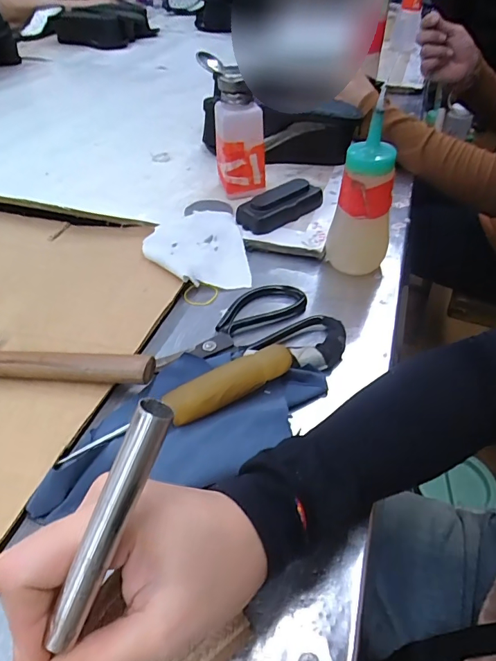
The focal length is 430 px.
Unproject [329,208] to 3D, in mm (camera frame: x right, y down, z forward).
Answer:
(101, -151, 535)

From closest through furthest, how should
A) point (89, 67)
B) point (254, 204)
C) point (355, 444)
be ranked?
point (355, 444) < point (254, 204) < point (89, 67)

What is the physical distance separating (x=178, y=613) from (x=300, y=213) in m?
0.448

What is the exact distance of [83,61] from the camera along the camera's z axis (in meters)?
1.065

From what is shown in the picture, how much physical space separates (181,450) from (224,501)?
0.362 ft

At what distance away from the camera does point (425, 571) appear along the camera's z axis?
410 millimetres

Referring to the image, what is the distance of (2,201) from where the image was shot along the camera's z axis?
0.581 m

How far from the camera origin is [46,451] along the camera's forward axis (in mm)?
308

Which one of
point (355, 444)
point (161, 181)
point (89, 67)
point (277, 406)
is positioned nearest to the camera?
point (355, 444)

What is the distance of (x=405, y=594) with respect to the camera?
0.402m

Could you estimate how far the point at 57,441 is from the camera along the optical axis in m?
0.314

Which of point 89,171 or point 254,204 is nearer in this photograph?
point 254,204

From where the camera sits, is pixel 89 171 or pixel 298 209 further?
pixel 89 171

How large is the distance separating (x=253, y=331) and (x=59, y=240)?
0.304 metres

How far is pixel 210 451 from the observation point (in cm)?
30.3

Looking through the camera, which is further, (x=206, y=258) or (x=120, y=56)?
(x=120, y=56)

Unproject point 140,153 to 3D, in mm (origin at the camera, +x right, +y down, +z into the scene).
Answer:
(-164, -270, 657)

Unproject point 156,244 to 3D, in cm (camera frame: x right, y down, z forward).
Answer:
(-10.3, -9.6, 48.4)

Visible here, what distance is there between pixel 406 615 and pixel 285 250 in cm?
38.0

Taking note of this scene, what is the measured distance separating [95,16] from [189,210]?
91.5 centimetres

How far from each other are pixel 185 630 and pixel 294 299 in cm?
31.7

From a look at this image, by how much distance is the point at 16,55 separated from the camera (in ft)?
3.454

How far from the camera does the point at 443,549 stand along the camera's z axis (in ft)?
1.376
